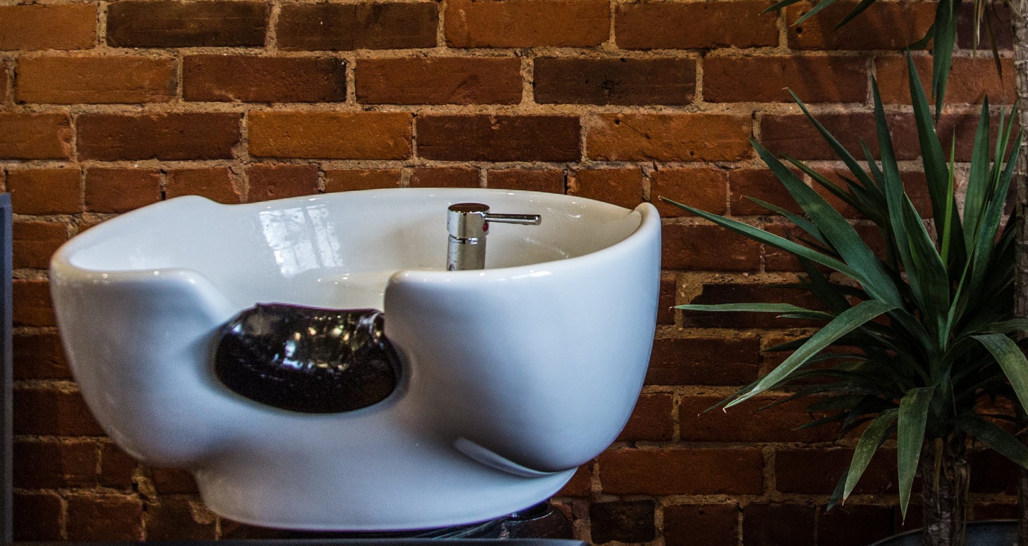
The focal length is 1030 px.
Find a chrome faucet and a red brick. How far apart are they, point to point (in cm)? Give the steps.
Chrome faucet: at (475, 232), depth ≈ 101.5 cm
Red brick: at (682, 471), depth ≈ 133.2 cm
Difference across the image ≈ 39.2 cm
Depth difference = 133.2 − 101.5 = 31.7 cm
Distance = √(difference across the image² + depth difference²) = √(39.2² + 31.7²) = 50.4 cm
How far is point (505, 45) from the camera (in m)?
1.260
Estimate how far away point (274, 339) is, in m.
0.759
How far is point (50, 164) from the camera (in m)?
1.303
